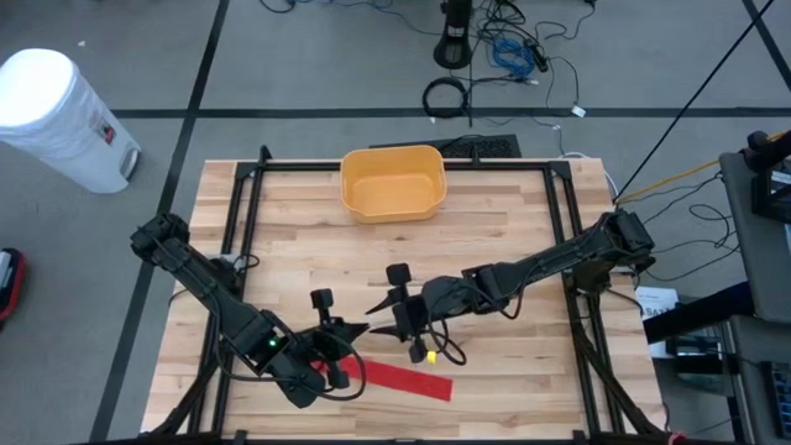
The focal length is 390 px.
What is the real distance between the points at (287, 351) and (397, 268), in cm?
24.1
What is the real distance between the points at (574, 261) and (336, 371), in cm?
45.0
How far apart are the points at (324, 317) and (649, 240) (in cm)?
57.8
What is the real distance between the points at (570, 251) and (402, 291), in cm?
30.7
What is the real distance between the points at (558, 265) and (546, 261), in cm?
1.8
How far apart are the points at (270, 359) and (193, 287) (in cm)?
16.4
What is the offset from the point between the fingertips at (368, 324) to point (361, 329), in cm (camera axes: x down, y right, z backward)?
0.4, -1.3, 2.1
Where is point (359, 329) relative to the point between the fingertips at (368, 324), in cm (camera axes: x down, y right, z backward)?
0.4, -1.8, 2.2
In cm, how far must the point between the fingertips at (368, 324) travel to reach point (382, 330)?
3.8
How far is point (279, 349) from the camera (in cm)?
62.1
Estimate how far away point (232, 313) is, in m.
0.614
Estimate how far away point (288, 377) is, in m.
0.575
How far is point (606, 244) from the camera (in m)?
0.637
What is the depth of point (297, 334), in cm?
68.3
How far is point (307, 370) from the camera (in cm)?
59.2
